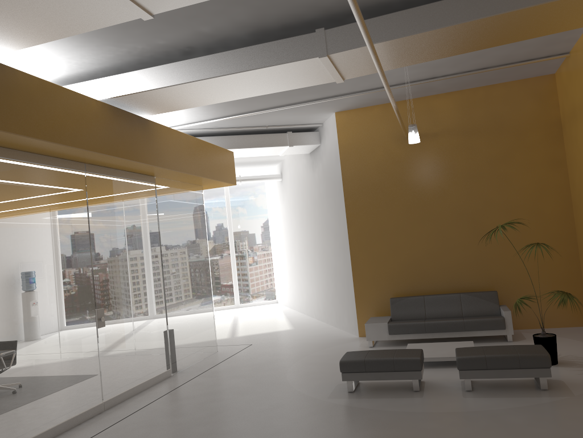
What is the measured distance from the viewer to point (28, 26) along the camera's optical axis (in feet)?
15.1

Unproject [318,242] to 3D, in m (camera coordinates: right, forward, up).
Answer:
(0.65, 12.14, -0.57)

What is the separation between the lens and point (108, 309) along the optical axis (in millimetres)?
6928

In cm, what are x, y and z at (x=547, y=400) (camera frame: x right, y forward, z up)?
(271, 535, -192)

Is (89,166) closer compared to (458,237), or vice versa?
(89,166)

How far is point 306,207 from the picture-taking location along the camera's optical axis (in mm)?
12991

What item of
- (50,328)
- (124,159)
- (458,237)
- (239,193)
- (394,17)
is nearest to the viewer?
(394,17)

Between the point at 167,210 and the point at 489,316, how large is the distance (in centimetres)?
576

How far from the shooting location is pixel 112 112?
6680 mm

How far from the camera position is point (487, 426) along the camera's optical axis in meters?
4.81

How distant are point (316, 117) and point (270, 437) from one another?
6.92m

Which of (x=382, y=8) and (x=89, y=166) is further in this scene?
(x=89, y=166)

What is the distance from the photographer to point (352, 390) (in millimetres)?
6319

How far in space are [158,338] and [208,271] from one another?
2.14m

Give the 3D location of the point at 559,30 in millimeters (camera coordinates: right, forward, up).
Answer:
(3126, 5893, 2196)

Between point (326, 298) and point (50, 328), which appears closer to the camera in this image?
point (50, 328)

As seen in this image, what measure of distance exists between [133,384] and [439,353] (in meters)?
4.43

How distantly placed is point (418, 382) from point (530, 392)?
1.23 m

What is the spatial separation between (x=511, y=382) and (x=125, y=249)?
5494 millimetres

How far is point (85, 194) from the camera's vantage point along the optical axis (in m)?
6.75

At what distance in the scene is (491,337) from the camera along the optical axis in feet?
28.6

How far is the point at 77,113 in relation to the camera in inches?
237

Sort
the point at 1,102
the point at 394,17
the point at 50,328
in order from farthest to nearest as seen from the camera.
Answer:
the point at 50,328 → the point at 394,17 → the point at 1,102
